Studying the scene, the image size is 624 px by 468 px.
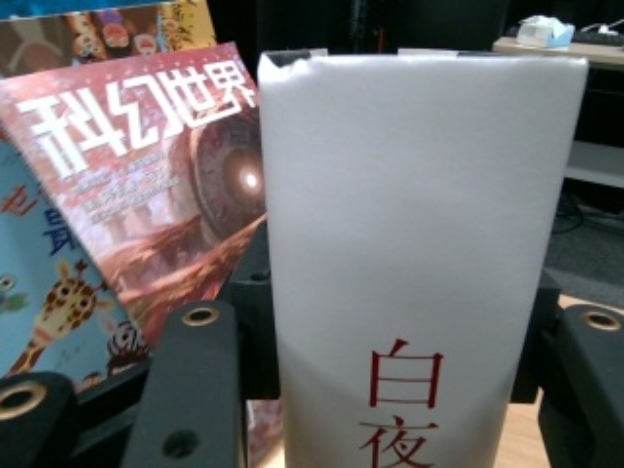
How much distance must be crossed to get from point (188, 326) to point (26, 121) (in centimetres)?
20.2

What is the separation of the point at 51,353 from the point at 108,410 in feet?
0.768

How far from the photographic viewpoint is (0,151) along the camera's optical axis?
22.8cm

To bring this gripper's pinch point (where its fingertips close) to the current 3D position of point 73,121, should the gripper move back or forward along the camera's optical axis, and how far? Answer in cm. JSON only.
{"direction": "forward", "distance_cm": 12.2}

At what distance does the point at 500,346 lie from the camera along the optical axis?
67mm

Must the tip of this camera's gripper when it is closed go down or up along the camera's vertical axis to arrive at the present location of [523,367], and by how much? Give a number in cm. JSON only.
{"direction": "down", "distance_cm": 1.9}

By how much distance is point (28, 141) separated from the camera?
218 mm

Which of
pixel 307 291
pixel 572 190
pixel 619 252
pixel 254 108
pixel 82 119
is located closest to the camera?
pixel 307 291

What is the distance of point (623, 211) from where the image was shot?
5.805ft

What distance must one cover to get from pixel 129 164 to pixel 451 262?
0.763 feet

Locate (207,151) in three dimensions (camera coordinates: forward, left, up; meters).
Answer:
(0.292, 0.070, 0.056)

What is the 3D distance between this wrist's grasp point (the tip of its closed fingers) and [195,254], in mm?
183

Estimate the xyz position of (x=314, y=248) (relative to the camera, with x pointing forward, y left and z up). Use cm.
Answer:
(6.3, -0.1, -0.2)

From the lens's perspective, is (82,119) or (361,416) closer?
(361,416)

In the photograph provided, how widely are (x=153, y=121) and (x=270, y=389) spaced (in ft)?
0.744

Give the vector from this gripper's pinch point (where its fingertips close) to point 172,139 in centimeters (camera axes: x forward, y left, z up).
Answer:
(16.3, 10.4, 6.6)

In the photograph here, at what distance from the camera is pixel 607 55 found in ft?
3.493

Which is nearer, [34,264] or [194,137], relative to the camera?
[34,264]

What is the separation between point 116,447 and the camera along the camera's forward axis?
64mm

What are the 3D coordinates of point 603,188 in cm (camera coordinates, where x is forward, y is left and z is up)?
(177.2, -128.3, 20.2)

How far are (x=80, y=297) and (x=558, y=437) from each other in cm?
27.6

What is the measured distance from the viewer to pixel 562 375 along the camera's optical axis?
6.8 centimetres

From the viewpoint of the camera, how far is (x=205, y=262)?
0.275 meters

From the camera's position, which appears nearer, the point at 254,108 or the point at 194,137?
the point at 194,137

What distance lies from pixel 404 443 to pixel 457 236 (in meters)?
0.041

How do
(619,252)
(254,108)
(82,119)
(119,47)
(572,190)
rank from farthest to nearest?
1. (572,190)
2. (619,252)
3. (254,108)
4. (119,47)
5. (82,119)

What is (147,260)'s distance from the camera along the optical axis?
0.250 metres
